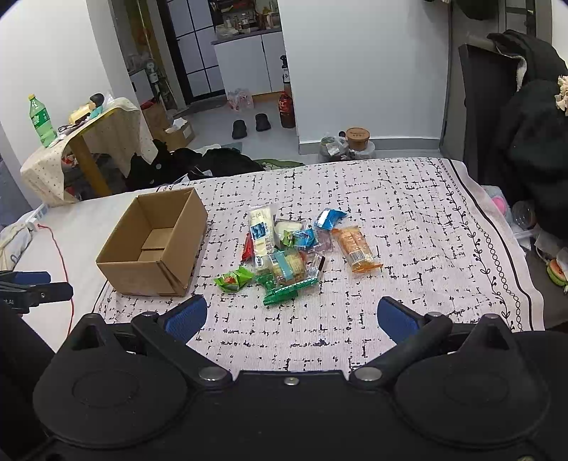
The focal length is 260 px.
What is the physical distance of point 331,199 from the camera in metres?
0.555

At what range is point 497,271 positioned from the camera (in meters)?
0.345

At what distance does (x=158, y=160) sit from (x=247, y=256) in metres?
1.353

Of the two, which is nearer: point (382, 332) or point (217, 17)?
point (382, 332)

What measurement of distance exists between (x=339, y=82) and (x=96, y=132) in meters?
1.365

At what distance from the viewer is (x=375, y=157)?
4.893 ft

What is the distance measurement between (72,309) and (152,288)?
28.9 cm

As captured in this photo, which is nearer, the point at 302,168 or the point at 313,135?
the point at 302,168

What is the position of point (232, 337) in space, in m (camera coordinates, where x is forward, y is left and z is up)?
(0.366, 0.087, -0.155)

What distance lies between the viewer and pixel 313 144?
156.9 cm

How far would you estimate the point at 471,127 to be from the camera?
1.410 feet

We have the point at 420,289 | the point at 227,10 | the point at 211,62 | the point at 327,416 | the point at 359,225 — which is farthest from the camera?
the point at 211,62

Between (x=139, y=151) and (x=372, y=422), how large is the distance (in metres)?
1.374

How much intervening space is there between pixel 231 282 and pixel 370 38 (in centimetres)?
138.5

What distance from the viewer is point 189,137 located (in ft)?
6.658

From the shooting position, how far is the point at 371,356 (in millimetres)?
309

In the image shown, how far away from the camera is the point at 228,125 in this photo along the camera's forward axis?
2.185m

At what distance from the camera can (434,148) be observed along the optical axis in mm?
1492

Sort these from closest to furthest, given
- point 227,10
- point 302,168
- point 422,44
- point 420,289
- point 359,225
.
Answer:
point 420,289 < point 359,225 < point 302,168 < point 422,44 < point 227,10

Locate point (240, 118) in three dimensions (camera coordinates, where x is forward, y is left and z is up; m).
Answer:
(2.233, 0.467, 1.048)

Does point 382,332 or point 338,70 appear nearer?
point 382,332

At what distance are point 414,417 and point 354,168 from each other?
61.6cm

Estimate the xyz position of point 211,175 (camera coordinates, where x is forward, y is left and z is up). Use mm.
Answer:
(1206, 381, 277)
